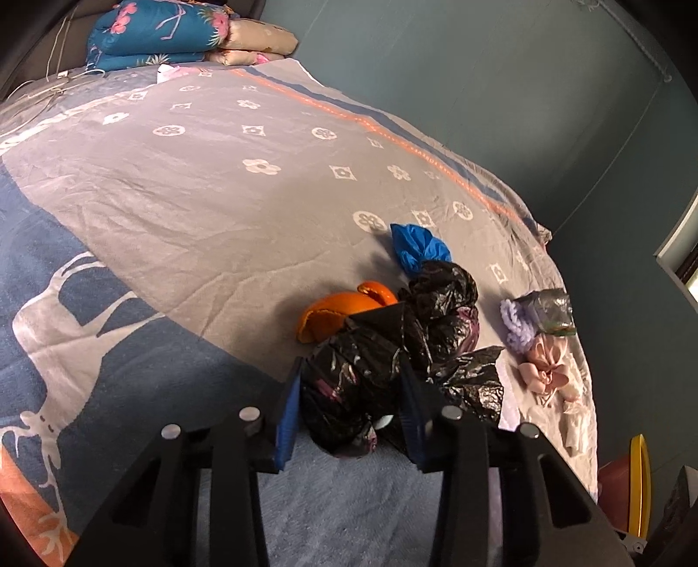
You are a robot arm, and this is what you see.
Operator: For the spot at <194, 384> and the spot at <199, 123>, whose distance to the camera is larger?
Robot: The spot at <199, 123>
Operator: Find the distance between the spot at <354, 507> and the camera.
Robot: ~10.5 cm
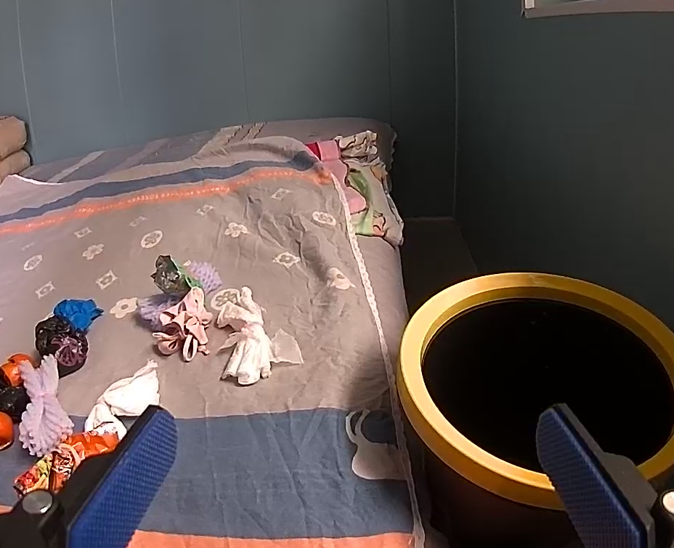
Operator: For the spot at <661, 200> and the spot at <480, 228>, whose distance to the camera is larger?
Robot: The spot at <480, 228>
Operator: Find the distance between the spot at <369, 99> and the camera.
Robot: ~174.6 cm
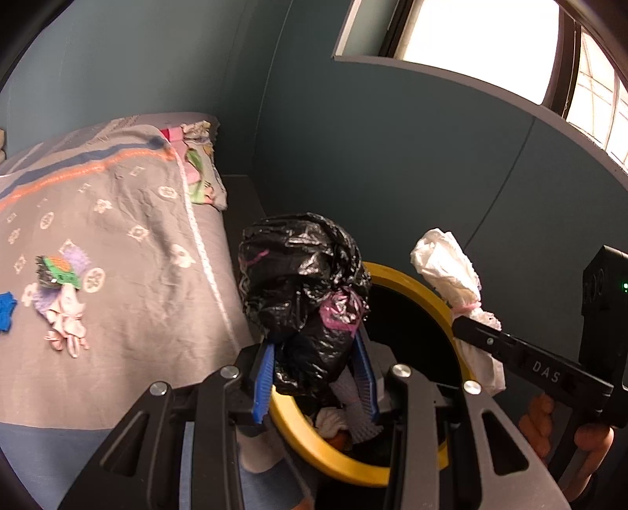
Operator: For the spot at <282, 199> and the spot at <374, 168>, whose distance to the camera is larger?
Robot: The spot at <282, 199>
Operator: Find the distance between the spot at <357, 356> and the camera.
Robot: ~9.5 cm
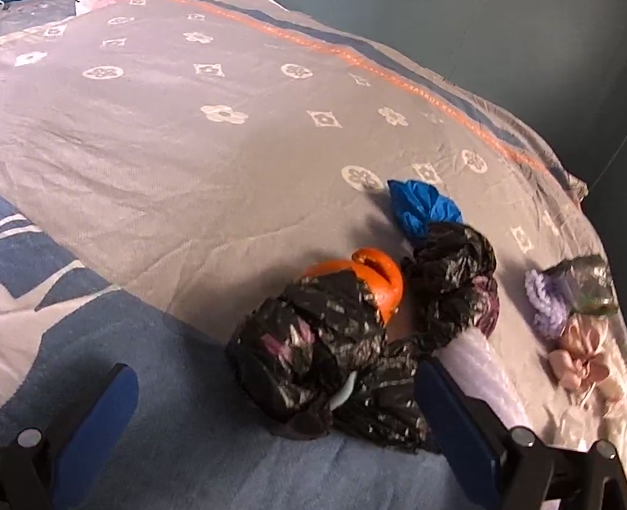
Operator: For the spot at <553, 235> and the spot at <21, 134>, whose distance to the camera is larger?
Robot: The spot at <553, 235>
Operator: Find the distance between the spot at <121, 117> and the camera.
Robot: ~24.8 cm
